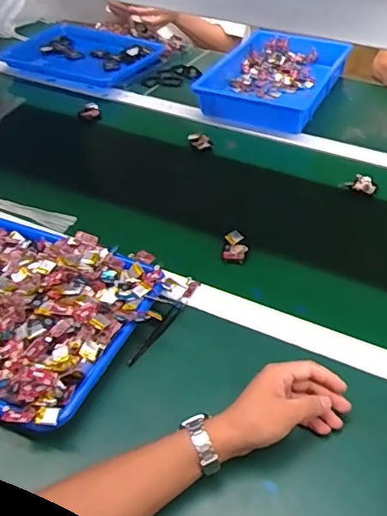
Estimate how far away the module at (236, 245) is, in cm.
74.9
